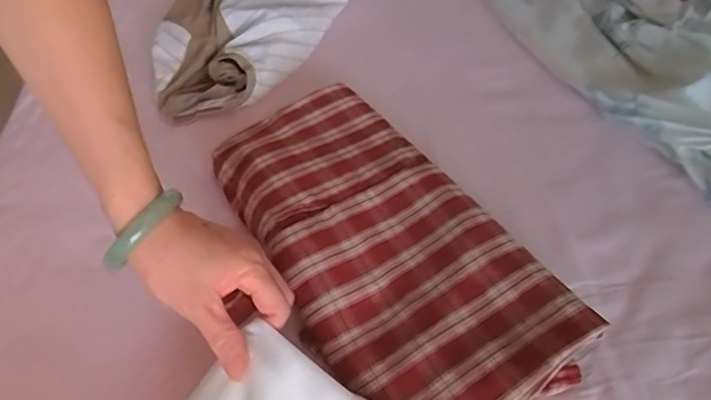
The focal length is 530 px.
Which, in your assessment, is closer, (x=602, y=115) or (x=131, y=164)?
(x=131, y=164)

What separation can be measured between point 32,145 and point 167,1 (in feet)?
1.279

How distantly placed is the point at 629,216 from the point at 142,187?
41.6cm

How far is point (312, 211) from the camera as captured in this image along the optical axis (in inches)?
17.75

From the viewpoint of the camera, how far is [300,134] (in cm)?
52.9

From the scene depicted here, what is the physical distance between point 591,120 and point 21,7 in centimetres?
52.3

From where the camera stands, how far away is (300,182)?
1.555 ft

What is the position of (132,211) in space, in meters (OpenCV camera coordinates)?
(-0.141, 0.007, 0.336)

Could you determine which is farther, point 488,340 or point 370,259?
point 370,259

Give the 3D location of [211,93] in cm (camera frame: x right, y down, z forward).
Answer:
(-16.7, -12.4, 60.8)

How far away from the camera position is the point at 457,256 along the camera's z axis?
42.2 centimetres

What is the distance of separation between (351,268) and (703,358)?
0.265 m

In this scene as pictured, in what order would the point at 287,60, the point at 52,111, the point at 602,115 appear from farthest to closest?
1. the point at 287,60
2. the point at 602,115
3. the point at 52,111

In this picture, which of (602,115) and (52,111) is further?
(602,115)

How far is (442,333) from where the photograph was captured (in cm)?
38.5

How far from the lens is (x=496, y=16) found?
2.403ft

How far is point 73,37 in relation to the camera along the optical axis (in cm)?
31.3

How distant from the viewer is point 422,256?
0.433 m

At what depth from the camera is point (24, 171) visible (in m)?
0.547

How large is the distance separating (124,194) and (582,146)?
0.440m

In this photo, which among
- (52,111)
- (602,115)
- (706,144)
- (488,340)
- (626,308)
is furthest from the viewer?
(602,115)

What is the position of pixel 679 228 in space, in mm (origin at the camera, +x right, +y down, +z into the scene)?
(287, 25, 477)

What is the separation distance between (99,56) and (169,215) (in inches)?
4.27
